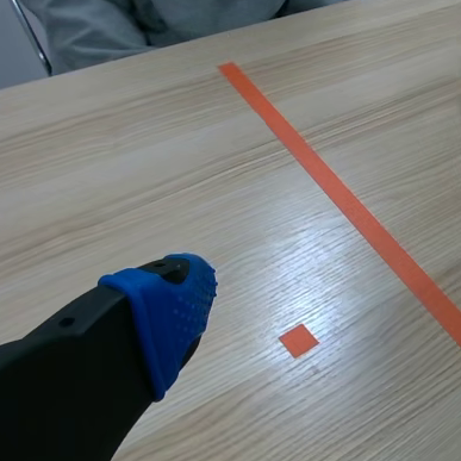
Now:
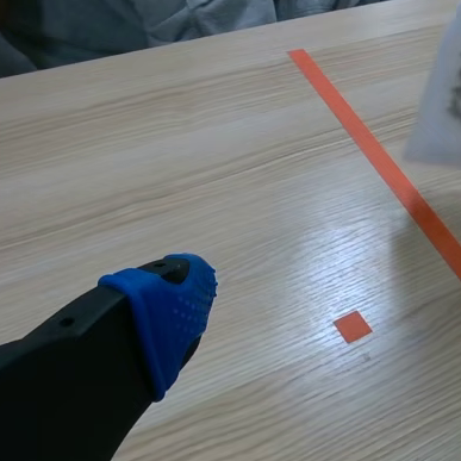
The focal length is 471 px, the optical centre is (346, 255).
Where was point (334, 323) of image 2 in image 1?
[279, 339]
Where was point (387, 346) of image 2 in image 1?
[336, 356]
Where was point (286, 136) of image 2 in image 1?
[220, 152]
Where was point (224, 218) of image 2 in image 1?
[160, 242]
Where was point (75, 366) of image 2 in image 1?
on the gripper
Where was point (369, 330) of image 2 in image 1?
[316, 342]
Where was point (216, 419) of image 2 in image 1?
[163, 452]
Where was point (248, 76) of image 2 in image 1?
[177, 94]
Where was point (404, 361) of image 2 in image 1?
[353, 370]
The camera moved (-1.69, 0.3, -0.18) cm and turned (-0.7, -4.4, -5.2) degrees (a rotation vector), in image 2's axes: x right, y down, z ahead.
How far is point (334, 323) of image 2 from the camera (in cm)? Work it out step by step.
Same point in image 1: (279, 339)
Lens distortion: small
Without the rotation = (279, 339) rotated by (0.7, 4.4, 5.2) degrees = (309, 328)
Parallax in x = 309 - 334 = -25 px
Pixels from centre = 309 - 346 = -37 px
Depth = (focal length × move right - pixels from centre × move ahead) / parallax = (471 × (-1.69) - (-37) × (-0.18)) / (-25) = (-795.99 - 6.66) / (-25) = -802.65 / (-25) = 32.1 cm
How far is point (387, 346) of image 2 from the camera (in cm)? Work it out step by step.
Same point in image 1: (336, 356)
Lens distortion: small
Without the rotation = (336, 356) rotated by (0.7, 4.4, 5.2) degrees = (363, 350)
Parallax in x = 363 - 387 = -24 px
Pixels from centre = 363 - 346 = 17 px
Depth = (focal length × move right - pixels from centre × move ahead) / parallax = (471 × (-1.69) - 17 × (-0.18)) / (-24) = (-795.99 - (-3.06)) / (-24) = -792.93 / (-24) = 33.0 cm
